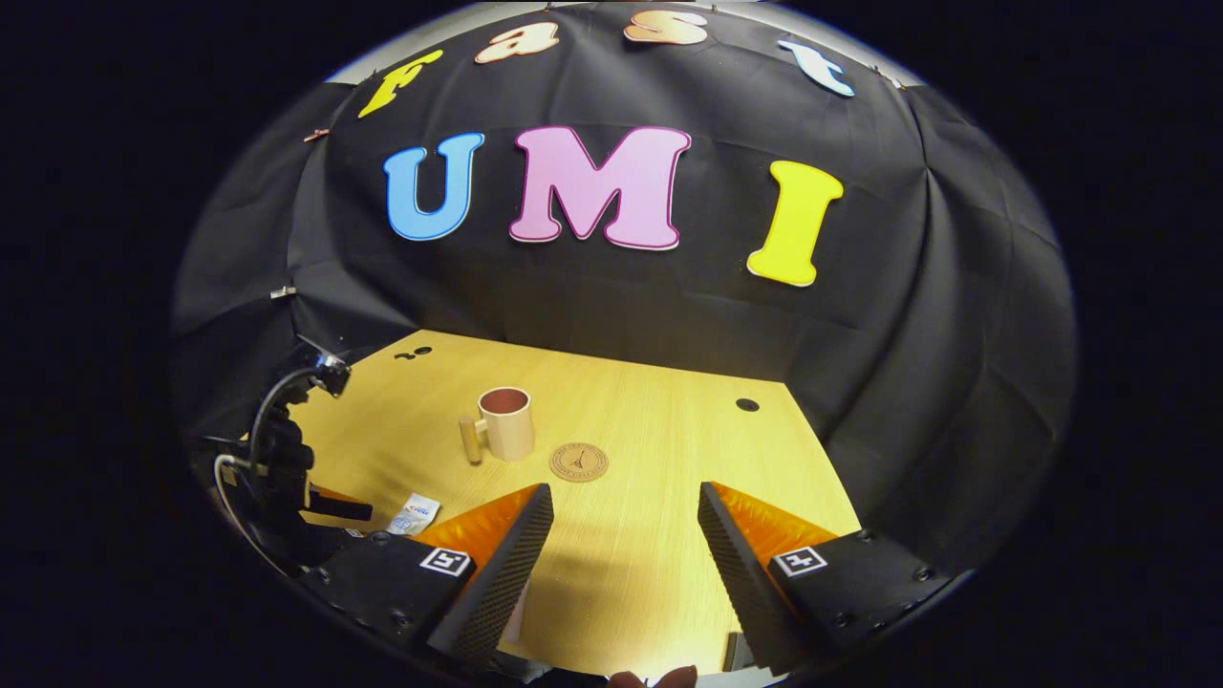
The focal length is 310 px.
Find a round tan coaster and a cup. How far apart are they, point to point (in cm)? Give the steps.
Round tan coaster: at (579, 460), depth ~ 42.2 cm
Cup: at (503, 423), depth ~ 38.3 cm
Gap across the image ~ 12.1 cm
Depth gap = 42.2 - 38.3 = 3.9 cm
Distance = sqrt(gap across the image**2 + depth gap**2) = sqrt(12.1**2 + 3.9**2) = 12.7 cm
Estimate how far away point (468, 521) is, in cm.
9.8
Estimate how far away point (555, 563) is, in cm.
25.3
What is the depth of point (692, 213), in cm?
54.5
